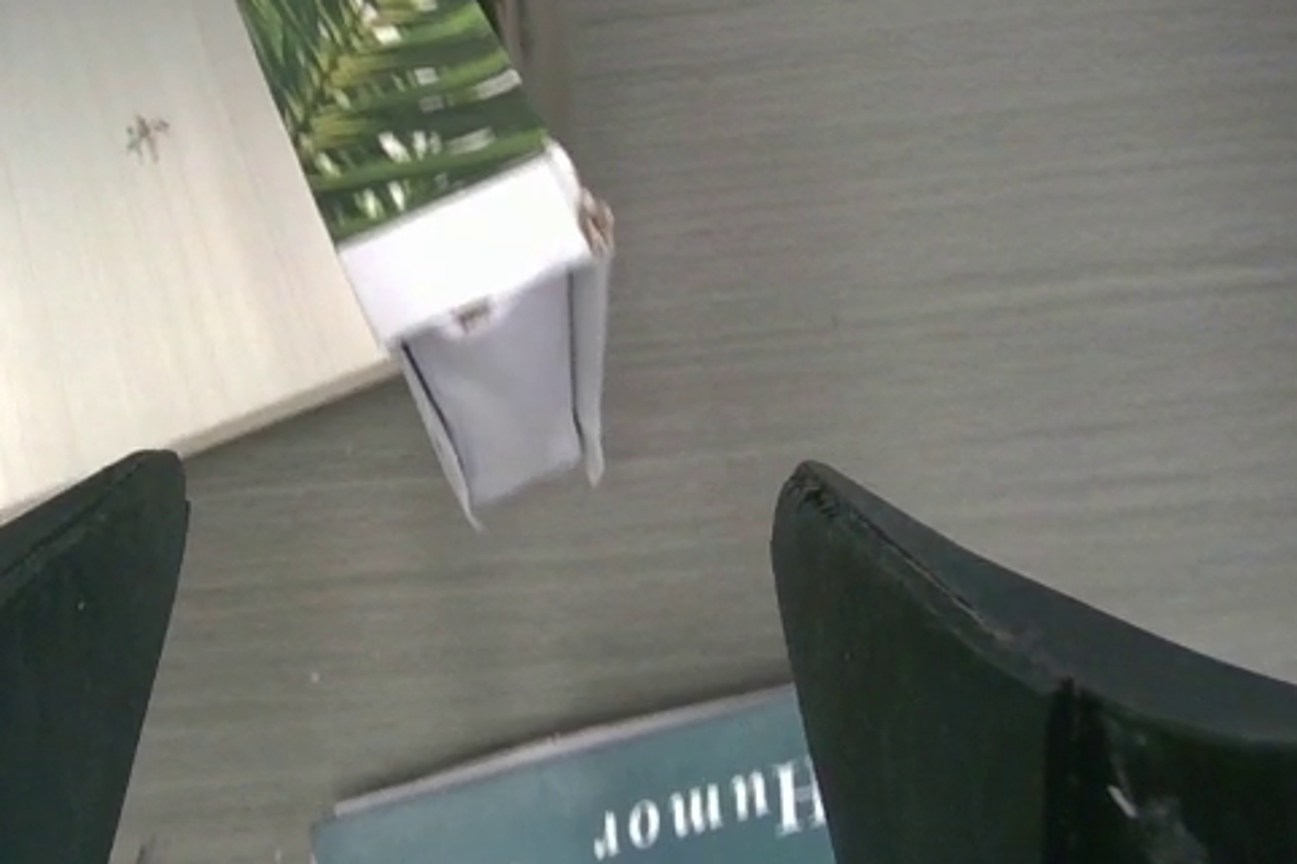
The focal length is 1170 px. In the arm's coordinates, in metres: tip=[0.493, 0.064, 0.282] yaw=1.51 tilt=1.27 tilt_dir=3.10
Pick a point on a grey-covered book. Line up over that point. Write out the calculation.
Grey-covered book: pixel (606, 851)
Going straight down, the gripper lands at: (549, 694)
Offset right in the picture ≈ 0.017 m
Offset up in the picture ≈ -0.048 m
Picture right, in the arm's axes = (cos(yaw), sin(yaw)) = (cos(1.51), sin(1.51)) = (0.061, 0.998)
Picture up, in the arm's axes = (-sin(yaw), cos(yaw)) = (-0.998, 0.061)
Move = offset right × picture right + offset up × picture up = 0.017 × (0.061, 0.998) + (-0.048) × (-0.998, 0.061) = (0.049, 0.014) m
Target = tip + move = (0.493, 0.064) + (0.049, 0.014) = (0.542, 0.078) m
Length of the move = √(0.049² + 0.014²) = 0.051 m
Already lined up (within 0.02 m)? 0.051 ≥ 0.02, so no
